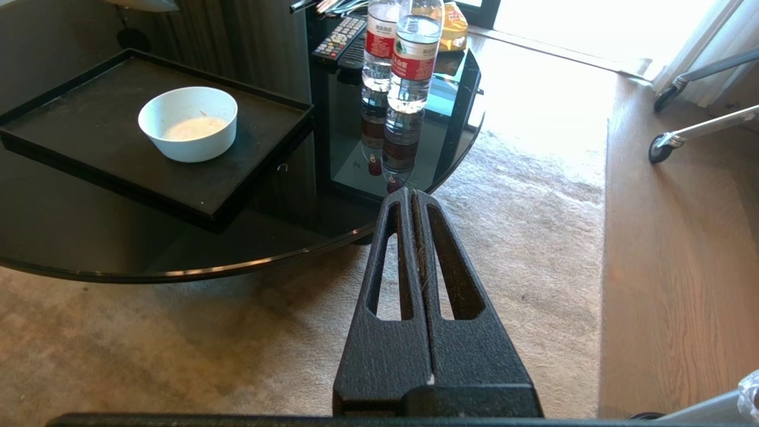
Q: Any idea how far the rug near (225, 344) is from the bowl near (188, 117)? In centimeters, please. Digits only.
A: 47.0
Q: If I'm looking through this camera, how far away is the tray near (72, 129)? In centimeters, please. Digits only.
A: 51.8
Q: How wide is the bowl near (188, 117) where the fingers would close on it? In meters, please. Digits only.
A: 0.120
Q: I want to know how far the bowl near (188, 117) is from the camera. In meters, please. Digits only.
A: 0.542
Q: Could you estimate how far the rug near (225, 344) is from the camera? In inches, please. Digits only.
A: 30.6
